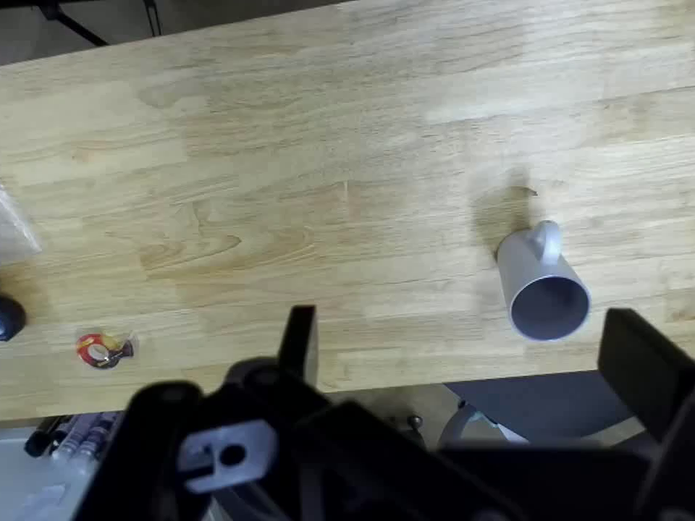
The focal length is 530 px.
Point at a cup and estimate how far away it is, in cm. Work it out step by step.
Location: (545, 291)
Opposite edges: (519, 231), (561, 337)
Size in the image = √((561 - 519)² + (337 - 231)²) = 114 px
Real size ≈ 13.5 cm
Depth = focal length × real size / size in the image = 530 × 13.5 / 114 = 62.8 cm
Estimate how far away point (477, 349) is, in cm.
74.7
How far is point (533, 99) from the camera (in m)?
0.580
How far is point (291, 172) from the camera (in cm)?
63.8
